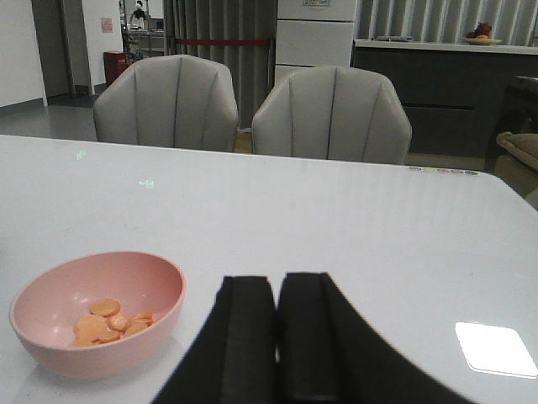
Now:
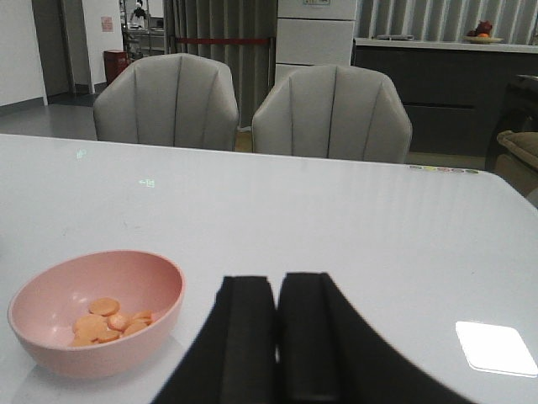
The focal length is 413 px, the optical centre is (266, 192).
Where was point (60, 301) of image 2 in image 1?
[61, 302]
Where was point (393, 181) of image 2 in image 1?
[393, 182]
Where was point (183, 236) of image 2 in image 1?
[183, 237]
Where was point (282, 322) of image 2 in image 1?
on the gripper
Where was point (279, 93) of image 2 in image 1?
[279, 94]
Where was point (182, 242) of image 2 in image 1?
[183, 243]
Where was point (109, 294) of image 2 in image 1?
[110, 294]
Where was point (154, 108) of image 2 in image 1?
[154, 110]
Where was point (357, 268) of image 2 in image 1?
[357, 269]
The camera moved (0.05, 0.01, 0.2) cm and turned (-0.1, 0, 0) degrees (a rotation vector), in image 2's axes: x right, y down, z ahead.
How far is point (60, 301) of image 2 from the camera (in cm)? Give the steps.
Same point in image 1: (61, 302)
Lens distortion: small
With the camera's turn undone = (61, 302) rotated by (0.1, 0, 0) degrees = (61, 301)
Disparity in x = 61 - 60 = 1 px, too small to triangulate
Depth: about 37.5 cm
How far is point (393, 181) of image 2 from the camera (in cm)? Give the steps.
Same point in image 1: (393, 182)
Lens distortion: small
With the camera's turn undone = (393, 182) rotated by (0.1, 0, 0) degrees = (393, 181)
Disparity in x = 393 - 393 = 0 px, too small to triangulate
Depth: about 78.6 cm
